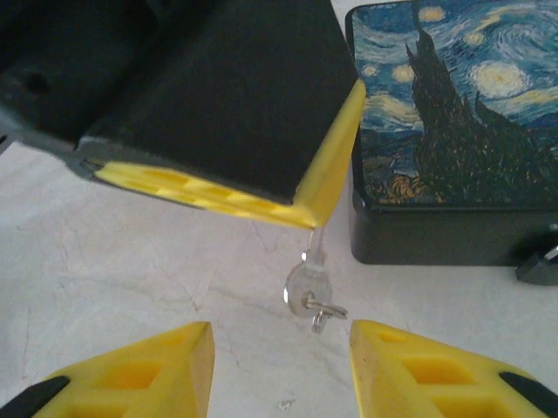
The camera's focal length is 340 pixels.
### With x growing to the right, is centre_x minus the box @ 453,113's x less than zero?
Yes

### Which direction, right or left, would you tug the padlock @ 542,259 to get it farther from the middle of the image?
Right

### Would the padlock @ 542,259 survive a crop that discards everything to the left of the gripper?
Yes

